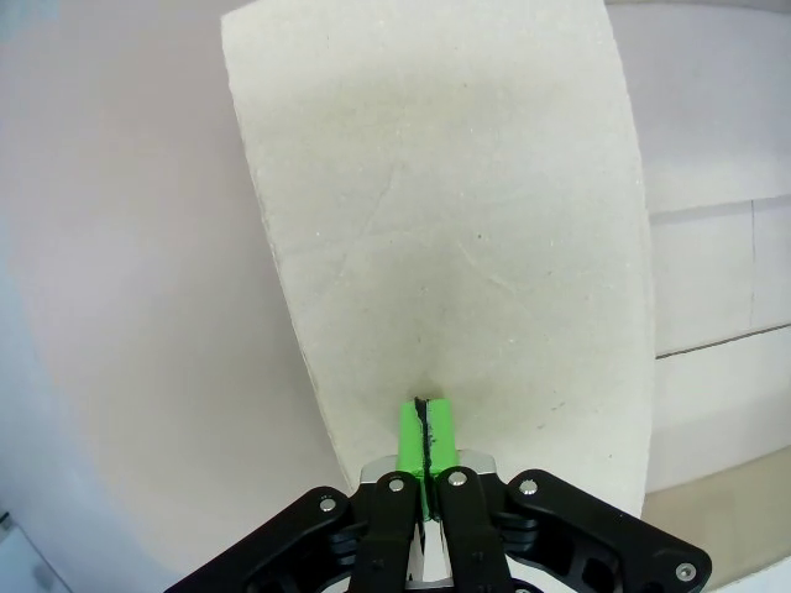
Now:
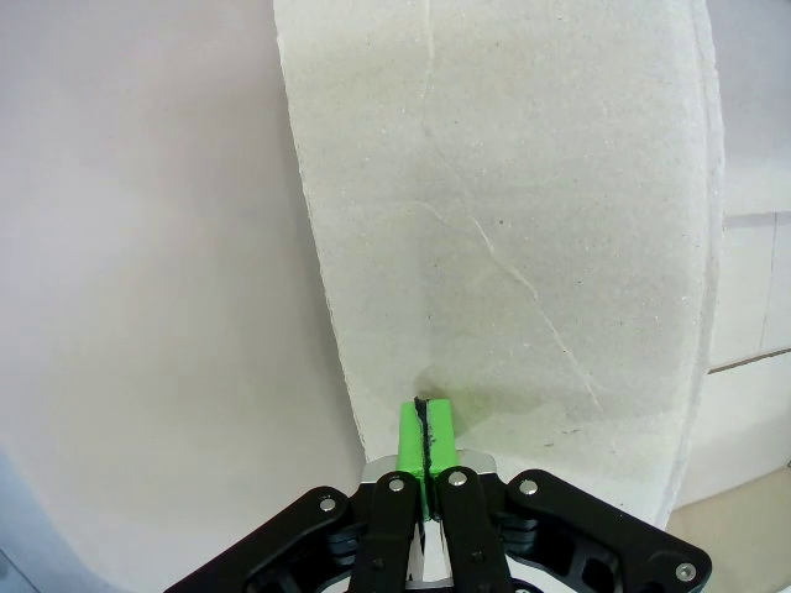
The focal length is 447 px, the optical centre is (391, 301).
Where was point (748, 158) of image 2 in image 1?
[716, 156]
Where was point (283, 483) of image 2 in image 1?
[335, 454]
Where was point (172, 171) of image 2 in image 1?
[244, 194]
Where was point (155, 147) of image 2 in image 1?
[229, 176]
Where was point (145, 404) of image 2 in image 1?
[218, 388]
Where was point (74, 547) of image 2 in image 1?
[138, 533]
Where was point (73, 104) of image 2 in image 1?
[156, 141]
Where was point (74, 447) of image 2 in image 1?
[149, 433]
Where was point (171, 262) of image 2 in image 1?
[244, 267]
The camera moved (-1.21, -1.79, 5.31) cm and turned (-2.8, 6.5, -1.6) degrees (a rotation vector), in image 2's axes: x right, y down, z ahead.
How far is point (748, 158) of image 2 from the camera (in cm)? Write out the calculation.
Match in image 1: (716, 156)
Lens distortion: too large to triangulate
Estimated depth ≈ 16.5 cm
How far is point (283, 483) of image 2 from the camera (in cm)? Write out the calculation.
Match in image 1: (335, 454)
Lens distortion: too large to triangulate
Estimated depth ≈ 25.4 cm
